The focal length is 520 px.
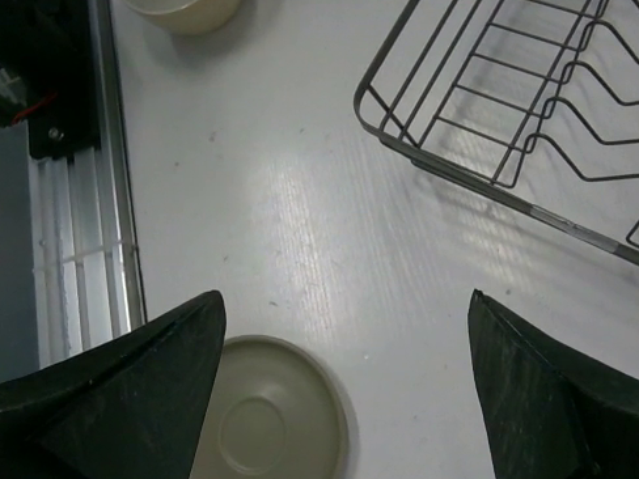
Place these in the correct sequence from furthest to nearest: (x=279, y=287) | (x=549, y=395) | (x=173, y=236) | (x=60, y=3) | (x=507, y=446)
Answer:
(x=60, y=3), (x=173, y=236), (x=279, y=287), (x=507, y=446), (x=549, y=395)

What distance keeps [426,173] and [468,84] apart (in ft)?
0.274

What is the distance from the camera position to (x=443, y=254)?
1.256ft

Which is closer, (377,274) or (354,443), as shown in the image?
(354,443)

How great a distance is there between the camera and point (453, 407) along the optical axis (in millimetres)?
352

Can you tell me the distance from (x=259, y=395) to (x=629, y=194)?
12.15 inches

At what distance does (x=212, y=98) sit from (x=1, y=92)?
237 mm

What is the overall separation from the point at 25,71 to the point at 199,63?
0.155 m

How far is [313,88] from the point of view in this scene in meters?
0.455

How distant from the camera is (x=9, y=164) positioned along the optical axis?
0.532 m

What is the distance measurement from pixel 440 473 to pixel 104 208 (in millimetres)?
362

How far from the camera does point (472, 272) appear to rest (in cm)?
37.3

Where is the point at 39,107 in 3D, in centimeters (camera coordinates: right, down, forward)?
(-27.3, -12.9, 52.5)

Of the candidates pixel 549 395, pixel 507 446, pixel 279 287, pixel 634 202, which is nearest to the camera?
pixel 549 395

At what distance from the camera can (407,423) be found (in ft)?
1.177

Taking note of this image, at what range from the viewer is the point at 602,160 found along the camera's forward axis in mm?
363

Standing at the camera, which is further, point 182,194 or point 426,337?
point 182,194

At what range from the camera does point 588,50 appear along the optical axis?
0.387 metres

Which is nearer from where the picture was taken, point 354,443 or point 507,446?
point 507,446

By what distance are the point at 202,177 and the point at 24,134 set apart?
0.211m

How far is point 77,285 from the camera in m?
0.469

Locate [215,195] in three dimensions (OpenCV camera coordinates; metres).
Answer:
(-0.089, -0.038, 0.456)

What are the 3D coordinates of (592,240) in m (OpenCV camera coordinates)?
(0.167, 0.000, 0.301)
